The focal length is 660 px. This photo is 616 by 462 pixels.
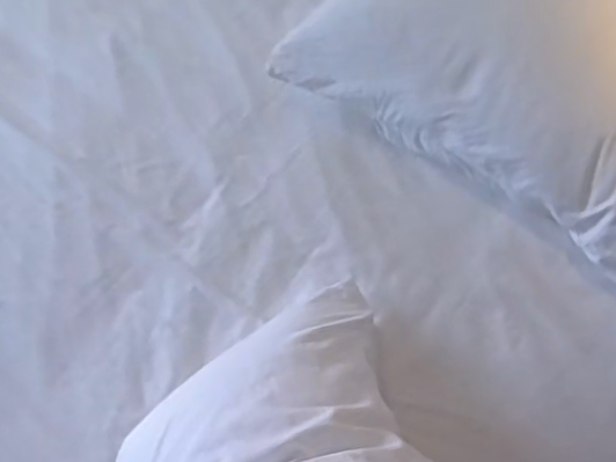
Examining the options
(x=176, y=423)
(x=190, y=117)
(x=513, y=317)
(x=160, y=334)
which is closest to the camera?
(x=176, y=423)

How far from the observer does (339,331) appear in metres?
0.855

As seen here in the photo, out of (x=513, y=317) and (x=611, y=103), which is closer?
(x=611, y=103)

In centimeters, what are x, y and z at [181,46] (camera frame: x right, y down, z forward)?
(-20.2, -31.1, 120.1)

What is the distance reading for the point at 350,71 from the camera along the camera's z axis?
1.024 meters

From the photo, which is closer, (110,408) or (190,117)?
(110,408)

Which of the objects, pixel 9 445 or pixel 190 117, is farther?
pixel 190 117

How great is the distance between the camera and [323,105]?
1.087 m

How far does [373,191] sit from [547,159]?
280 mm

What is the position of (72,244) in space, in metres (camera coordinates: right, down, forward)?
(-0.343, 0.024, 1.083)

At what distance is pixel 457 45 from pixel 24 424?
0.802 m

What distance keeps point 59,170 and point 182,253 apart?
253 mm

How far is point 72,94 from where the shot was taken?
1.196 m

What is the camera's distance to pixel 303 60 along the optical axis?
1068 mm

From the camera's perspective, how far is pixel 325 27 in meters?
1.032

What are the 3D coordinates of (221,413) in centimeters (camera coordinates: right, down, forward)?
(-8.6, 19.5, 72.2)

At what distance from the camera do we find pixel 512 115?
0.865m

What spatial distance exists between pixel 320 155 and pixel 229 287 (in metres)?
0.249

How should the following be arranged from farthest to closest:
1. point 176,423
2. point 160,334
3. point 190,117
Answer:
point 190,117 > point 160,334 > point 176,423

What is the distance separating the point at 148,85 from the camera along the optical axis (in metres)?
1.179

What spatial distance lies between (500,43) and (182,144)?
1.753 feet

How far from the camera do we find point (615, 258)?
32.93 inches
